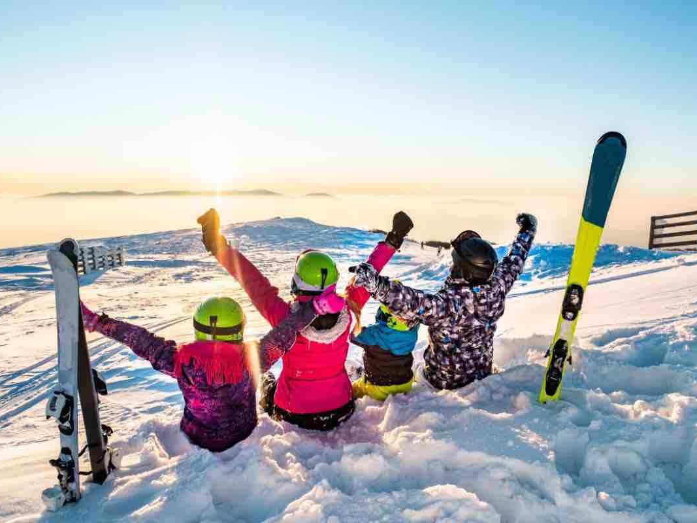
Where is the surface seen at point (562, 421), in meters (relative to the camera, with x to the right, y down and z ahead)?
(1.50, 1.12, 3.09)

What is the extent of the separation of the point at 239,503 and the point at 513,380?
2558 mm

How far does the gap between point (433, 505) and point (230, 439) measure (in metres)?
1.56

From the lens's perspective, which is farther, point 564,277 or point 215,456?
point 564,277

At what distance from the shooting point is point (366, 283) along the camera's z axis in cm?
311

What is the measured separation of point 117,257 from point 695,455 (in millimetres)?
22578

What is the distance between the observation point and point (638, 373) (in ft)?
12.9

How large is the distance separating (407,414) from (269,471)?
50.5 inches

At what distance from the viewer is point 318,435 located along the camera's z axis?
349 centimetres

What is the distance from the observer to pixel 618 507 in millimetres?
2353

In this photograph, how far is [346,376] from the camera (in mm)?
3842

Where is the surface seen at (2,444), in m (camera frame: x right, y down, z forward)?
(-4.09, 2.16, 4.94)

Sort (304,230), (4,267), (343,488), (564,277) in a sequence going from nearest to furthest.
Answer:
(343,488) → (564,277) → (4,267) → (304,230)

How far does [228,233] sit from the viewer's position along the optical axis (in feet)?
107

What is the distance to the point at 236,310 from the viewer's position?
2.95 metres

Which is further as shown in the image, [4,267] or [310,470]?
[4,267]

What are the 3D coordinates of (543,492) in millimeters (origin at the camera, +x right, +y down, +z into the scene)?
(1092, 1296, 2470)

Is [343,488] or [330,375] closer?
[343,488]

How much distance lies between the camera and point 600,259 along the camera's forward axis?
1405cm

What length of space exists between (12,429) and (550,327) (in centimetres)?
781

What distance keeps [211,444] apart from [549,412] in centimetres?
252

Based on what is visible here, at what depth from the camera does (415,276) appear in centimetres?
1690

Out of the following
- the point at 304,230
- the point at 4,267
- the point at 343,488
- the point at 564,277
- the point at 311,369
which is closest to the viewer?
the point at 343,488
